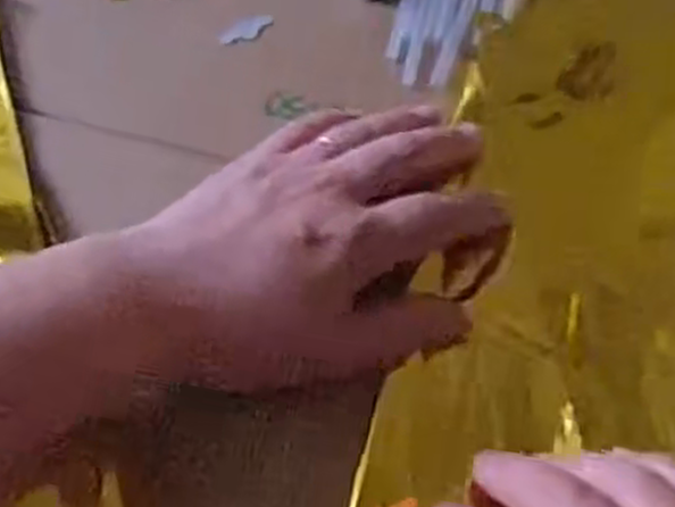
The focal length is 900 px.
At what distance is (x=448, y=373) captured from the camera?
0.334 meters

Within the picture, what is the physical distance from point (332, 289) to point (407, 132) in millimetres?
87

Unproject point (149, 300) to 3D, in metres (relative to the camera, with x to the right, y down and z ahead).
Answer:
(-0.060, 0.015, 0.285)

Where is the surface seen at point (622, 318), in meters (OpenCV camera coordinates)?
(0.103, 0.023, 0.343)

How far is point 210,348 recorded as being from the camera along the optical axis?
11.46 inches

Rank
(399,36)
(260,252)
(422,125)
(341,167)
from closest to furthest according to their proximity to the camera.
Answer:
(260,252) < (341,167) < (422,125) < (399,36)

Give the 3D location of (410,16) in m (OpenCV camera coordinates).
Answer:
(0.034, -0.111, 0.415)

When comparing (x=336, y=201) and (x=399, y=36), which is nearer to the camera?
(x=336, y=201)

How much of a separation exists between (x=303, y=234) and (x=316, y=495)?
3.35 inches

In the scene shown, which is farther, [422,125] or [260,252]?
[422,125]

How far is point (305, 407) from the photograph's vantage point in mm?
303

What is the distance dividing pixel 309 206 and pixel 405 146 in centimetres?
5.8

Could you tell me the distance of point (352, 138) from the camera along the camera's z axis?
0.351 meters

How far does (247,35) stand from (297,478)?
0.682ft

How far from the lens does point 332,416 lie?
1.007 feet

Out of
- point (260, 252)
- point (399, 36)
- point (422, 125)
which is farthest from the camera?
point (399, 36)

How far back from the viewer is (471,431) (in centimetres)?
32.6

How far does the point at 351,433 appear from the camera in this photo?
0.312 metres

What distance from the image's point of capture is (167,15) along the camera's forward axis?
408 millimetres

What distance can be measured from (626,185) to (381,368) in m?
0.130

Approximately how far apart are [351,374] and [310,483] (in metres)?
0.038

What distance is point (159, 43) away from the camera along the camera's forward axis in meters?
0.401

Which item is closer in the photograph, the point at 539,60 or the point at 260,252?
the point at 260,252
